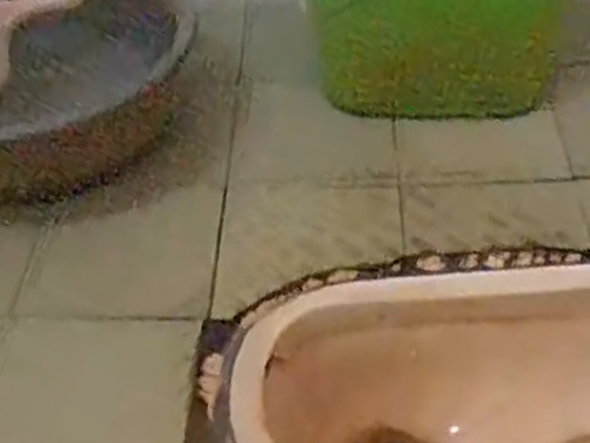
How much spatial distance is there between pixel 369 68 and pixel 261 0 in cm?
16.9

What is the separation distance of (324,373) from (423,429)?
162 millimetres

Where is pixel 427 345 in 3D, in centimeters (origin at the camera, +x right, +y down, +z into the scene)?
(14.8, 13.9, 95.8)

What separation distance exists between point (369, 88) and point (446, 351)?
32.1 cm

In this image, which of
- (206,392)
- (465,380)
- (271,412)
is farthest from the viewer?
(465,380)

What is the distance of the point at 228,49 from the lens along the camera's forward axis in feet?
3.481

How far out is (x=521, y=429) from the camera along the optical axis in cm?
102.1

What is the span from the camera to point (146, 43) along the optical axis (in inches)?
40.17

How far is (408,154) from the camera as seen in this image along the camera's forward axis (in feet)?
3.348

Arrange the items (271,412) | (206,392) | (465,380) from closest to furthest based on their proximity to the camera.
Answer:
(206,392) < (271,412) < (465,380)

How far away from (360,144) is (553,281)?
0.908 ft

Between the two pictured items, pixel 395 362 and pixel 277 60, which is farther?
pixel 277 60

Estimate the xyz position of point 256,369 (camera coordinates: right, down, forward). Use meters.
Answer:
(-0.038, 0.147, 0.848)

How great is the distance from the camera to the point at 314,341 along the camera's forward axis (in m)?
0.901

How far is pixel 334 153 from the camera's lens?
1.031 metres

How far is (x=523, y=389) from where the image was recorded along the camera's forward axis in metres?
1.008

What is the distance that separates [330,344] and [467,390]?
197mm

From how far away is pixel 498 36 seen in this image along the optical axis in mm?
1032

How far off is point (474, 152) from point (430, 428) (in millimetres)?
333

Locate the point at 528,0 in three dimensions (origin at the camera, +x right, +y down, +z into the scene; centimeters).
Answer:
(27.4, -25.8, 102.0)

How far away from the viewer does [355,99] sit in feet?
3.387

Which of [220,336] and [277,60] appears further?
[277,60]

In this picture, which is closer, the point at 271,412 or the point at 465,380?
the point at 271,412
